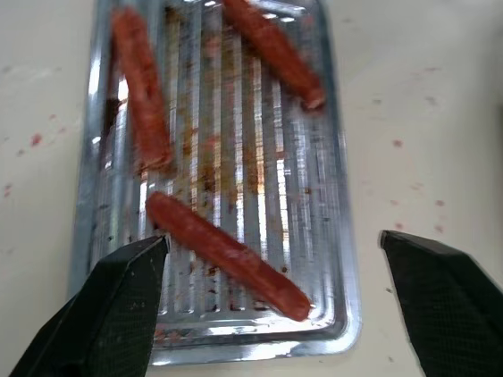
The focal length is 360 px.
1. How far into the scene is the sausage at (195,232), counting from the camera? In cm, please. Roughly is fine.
17
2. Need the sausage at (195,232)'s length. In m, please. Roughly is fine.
0.10
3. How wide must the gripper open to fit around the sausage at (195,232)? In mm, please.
15
